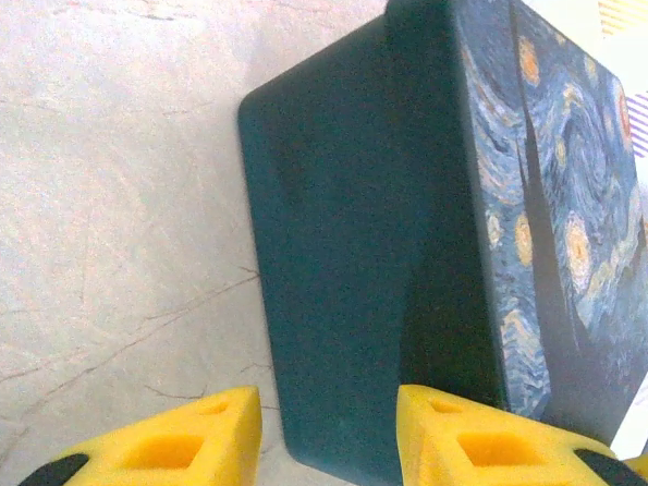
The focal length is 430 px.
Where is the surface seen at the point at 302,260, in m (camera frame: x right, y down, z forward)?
(-0.006, 0.005, 0.120)

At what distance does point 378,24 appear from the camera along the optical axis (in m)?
0.095

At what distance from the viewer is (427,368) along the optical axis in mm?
95

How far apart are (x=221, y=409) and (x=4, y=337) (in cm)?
5.0

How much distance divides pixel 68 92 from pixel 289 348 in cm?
8.9

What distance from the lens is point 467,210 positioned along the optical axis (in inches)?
3.35

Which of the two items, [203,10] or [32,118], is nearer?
[32,118]

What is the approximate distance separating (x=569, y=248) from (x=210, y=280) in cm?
10.2

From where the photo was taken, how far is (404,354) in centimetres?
9.9

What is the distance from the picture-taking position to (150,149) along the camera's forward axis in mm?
116

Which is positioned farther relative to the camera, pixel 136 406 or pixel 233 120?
pixel 233 120

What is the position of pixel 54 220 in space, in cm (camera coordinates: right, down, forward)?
(-6.2, -0.5, 9.9)

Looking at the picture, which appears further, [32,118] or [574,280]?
[574,280]

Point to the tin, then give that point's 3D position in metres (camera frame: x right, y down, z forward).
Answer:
(354,234), at (0.008, -0.002, 0.106)

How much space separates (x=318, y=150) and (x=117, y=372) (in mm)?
75

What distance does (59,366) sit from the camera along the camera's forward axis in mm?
96

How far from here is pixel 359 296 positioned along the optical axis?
10.7 cm

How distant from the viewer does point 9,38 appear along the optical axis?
0.096 metres
